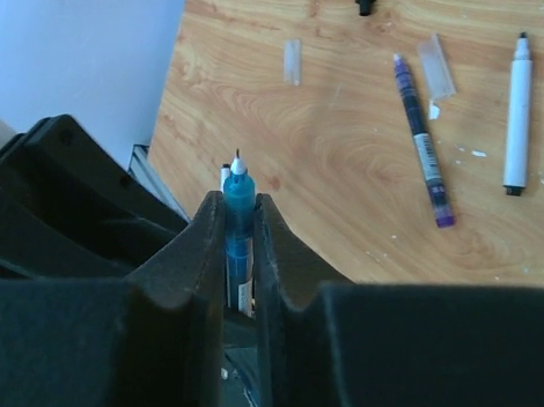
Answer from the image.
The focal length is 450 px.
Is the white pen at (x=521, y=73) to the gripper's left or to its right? right
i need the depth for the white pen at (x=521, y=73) 233 mm
